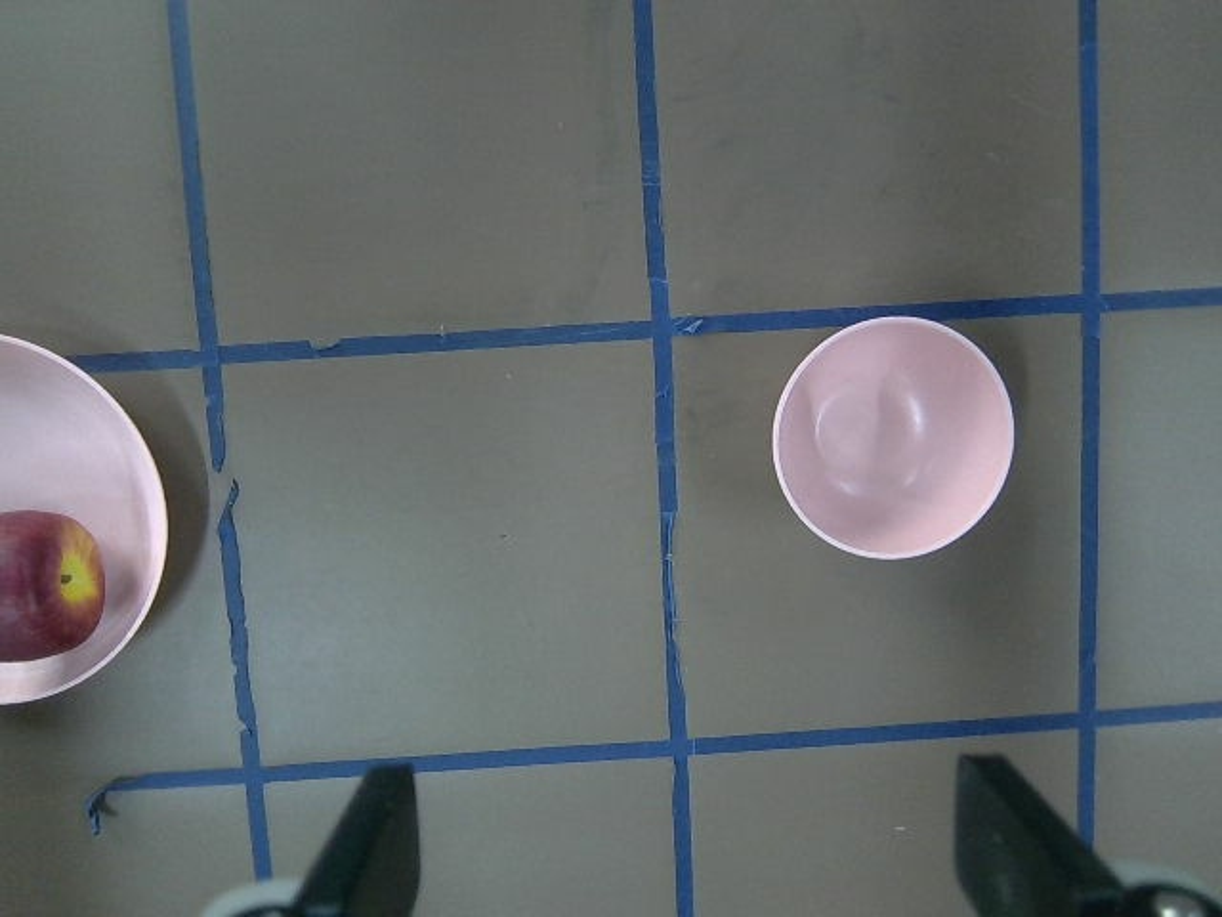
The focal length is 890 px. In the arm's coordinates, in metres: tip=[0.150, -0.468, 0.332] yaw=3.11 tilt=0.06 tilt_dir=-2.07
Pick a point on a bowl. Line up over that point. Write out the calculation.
Bowl: at (892, 425)
Spot straight below the gripper: (625, 538)
Gap right in the image ~ 0.146 m
Gap up in the image ~ 0.059 m
Image right, in the arm's axes = (cos(yaw), sin(yaw)) = (cos(3.11), sin(3.11)) = (-1.000, 0.032)
Image up, in the arm's axes = (-sin(yaw), cos(yaw)) = (-0.032, -1.000)
Move = gap right * image right + gap up * image up = 0.146 * (-1.000, 0.032) + 0.059 * (-0.032, -1.000) = (-0.148, -0.054) m
New position = tip + move = (0.150, -0.468) + (-0.148, -0.054) = (0.002, -0.522) m
Distance to move = sqrt((-0.148)**2 + (-0.054)**2) = 0.158 m
Already lined up (within 0.02 m)? 0.158 >= 0.02, so no
